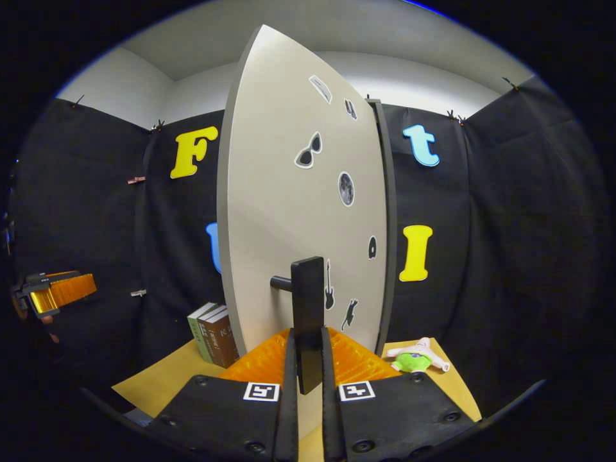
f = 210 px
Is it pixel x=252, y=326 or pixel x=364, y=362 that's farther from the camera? Pixel x=252, y=326.
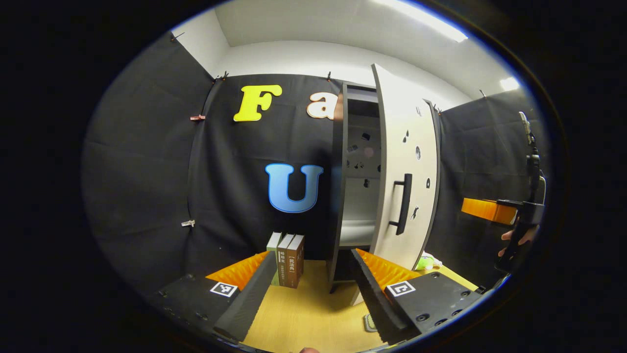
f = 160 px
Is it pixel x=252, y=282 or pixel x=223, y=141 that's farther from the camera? Pixel x=223, y=141.
